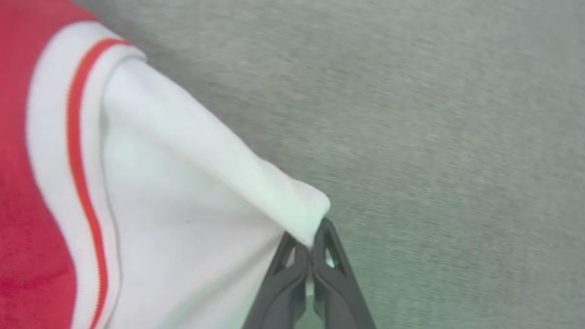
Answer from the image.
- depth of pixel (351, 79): 17.0 centimetres.
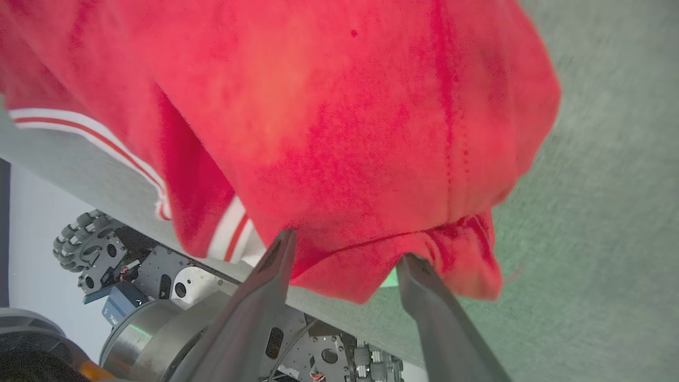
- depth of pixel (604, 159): 10.2 centimetres.
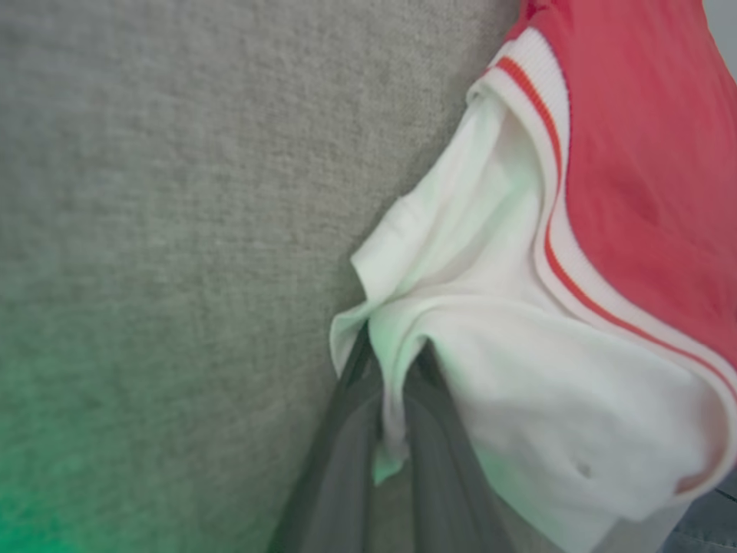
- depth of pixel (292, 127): 6.7 centimetres.
